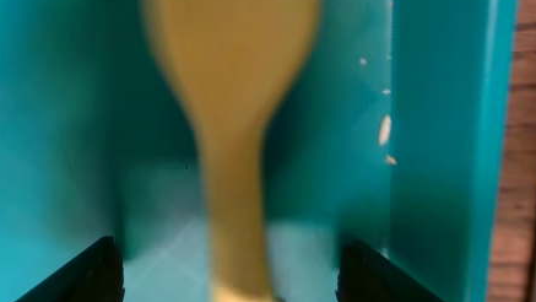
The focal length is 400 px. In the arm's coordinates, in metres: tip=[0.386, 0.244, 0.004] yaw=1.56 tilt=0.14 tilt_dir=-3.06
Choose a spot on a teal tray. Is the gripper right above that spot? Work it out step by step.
Teal tray: pixel (19, 150)
Spot straight below the gripper: (228, 255)
Offset right in the image ≈ -0.050 m
Offset up in the image ≈ 0.024 m
Image right, in the arm's axes = (cos(yaw), sin(yaw)) = (cos(1.56), sin(1.56)) = (0.011, 1.000)
Image up, in the arm's axes = (-sin(yaw), cos(yaw)) = (-1.000, 0.011)
Move = offset right × image right + offset up × image up = -0.050 × (0.011, 1.000) + 0.024 × (-1.000, 0.011) = (-0.025, -0.050) m
Goal = tip + move = (0.386, 0.244) + (-0.025, -0.050) = (0.361, 0.194) m
Length of the move = √((-0.025)² + (-0.050)²) = 0.056 m
Lined up (within 0.02 m)? 0.056 ≥ 0.02, so no
